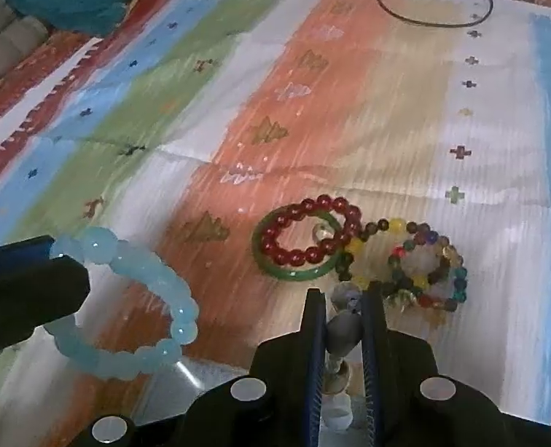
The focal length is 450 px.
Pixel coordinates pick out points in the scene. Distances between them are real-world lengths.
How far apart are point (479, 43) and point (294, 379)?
0.536 meters

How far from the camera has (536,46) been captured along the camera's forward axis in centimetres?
46.5

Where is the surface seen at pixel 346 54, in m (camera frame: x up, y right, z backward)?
(0.201, 0.081, -0.505)

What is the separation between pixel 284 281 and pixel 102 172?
241mm

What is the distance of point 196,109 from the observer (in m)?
0.482

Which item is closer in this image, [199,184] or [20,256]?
[20,256]

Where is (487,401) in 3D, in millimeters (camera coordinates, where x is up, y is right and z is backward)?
(-33, 37, -69)

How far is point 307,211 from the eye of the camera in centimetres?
36.5

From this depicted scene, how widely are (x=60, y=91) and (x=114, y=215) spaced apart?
315mm

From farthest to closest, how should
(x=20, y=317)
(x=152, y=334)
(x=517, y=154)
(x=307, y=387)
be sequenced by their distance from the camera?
(x=517, y=154) → (x=152, y=334) → (x=20, y=317) → (x=307, y=387)

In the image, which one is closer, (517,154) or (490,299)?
(490,299)

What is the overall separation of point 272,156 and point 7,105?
47.9cm

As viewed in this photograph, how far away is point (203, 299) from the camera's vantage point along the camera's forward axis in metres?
0.324

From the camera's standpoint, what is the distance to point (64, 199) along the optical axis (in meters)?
0.432

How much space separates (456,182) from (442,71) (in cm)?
17.4

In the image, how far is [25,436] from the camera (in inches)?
10.46

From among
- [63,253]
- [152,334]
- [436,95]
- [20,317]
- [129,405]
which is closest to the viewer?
[20,317]

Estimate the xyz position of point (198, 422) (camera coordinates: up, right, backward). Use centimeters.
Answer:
(-3.4, -1.4, -7.1)

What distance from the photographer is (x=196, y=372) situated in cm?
24.3

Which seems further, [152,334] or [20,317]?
[152,334]

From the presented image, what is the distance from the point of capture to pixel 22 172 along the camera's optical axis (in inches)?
18.94

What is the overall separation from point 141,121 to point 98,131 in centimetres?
5.9

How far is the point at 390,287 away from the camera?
12.18 inches
